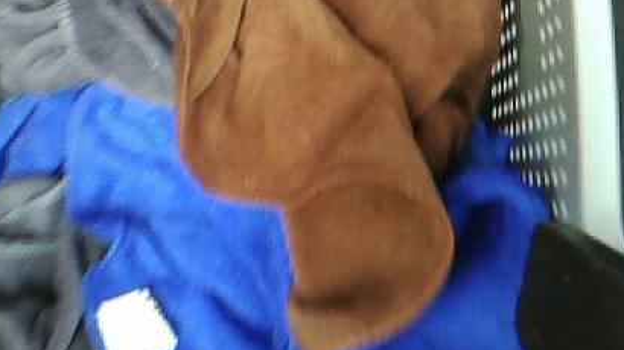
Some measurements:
How far is it, along the gripper's heading, from the fingertips to the towel @ <335, 54>? Roughly is fine.
188 mm
How far past the fingertips, in the pointing direction, is the basket @ <577, 54>? Roughly is fine.
116 mm
Relative to my fingertips, how far to the side is the basket @ <577, 54>? Roughly is fine.
right 109 mm
Left or right: where is the towel @ <335, 54> relative to the jaws?
right
